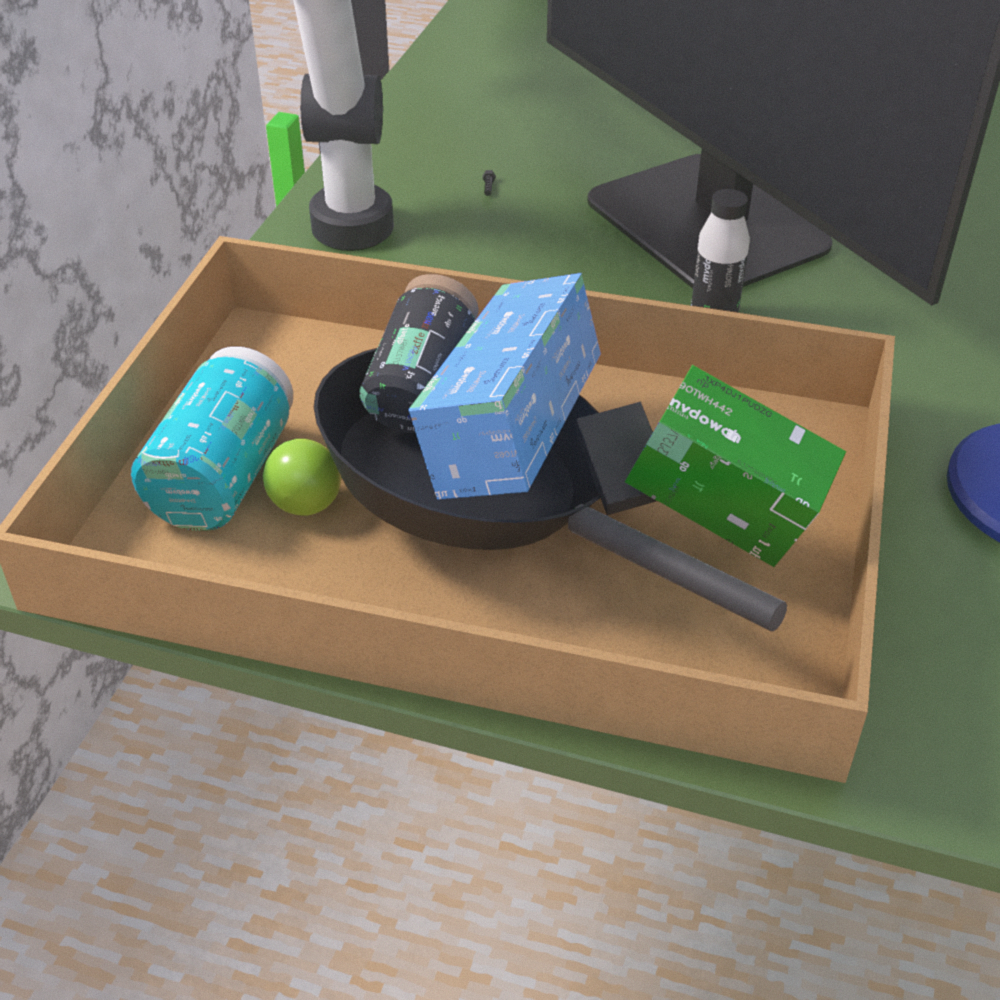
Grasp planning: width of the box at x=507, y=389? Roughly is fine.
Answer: ~4 in
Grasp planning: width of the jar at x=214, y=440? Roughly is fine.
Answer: ~3 in
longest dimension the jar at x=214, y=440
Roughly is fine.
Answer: ~6 in
